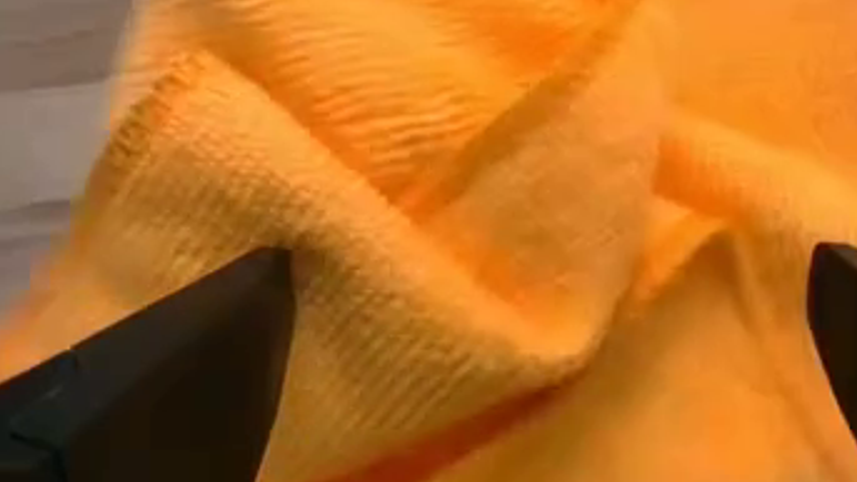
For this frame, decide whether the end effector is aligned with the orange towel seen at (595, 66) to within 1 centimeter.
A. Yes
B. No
B
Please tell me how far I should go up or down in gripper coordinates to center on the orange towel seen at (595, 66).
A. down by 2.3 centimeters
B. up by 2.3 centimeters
B
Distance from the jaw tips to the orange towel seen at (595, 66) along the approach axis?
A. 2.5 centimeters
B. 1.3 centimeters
A
